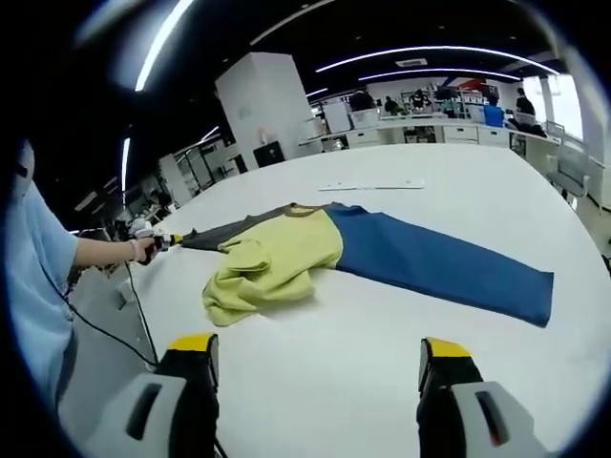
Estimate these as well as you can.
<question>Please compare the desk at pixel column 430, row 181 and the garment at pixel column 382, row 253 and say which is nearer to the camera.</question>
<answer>garment</answer>
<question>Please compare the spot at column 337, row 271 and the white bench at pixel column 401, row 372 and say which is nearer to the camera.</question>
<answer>white bench at pixel column 401, row 372</answer>
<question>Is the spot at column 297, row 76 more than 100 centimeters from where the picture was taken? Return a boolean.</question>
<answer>True</answer>
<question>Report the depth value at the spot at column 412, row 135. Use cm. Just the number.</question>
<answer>353.5</answer>
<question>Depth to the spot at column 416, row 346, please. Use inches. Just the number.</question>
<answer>5.9</answer>
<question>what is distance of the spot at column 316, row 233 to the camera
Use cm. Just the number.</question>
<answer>35.2</answer>
